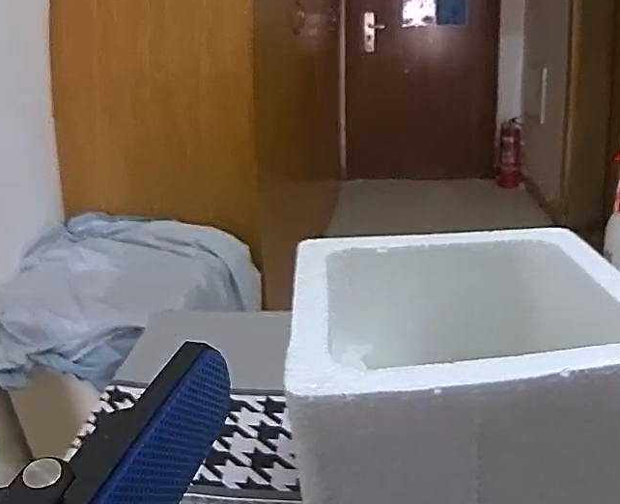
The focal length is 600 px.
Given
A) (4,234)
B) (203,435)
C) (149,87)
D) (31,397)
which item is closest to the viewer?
(203,435)

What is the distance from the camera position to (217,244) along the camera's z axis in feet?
4.833

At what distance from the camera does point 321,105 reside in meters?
2.829

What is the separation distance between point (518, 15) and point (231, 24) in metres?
2.825

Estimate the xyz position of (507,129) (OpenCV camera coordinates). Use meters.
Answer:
(1.282, -0.796, 3.675)

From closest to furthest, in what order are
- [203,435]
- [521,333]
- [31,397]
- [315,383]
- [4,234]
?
[203,435] < [315,383] < [521,333] < [31,397] < [4,234]

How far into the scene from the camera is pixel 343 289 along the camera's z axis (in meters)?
0.370

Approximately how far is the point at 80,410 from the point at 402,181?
313.1 centimetres

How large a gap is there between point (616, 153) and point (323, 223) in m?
1.443

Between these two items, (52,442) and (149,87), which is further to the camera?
(149,87)

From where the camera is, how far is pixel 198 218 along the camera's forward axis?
156.8 centimetres

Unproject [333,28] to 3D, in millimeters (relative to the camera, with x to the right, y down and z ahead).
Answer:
(100, -1268, 3248)

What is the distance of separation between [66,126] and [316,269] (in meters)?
1.416

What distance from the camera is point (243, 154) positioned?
1.487 meters

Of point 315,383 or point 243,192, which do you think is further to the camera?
point 243,192

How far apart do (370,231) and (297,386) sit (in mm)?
2908

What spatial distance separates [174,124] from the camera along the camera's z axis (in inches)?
58.34

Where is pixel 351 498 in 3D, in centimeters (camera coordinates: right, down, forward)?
(1.2, 10.4, 23.8)

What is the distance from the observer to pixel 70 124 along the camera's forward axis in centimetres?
152.2

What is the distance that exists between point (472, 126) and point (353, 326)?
3.713 meters

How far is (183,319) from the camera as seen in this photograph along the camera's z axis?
63.7cm

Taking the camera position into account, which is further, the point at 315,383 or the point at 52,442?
the point at 52,442

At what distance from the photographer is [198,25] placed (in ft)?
4.533
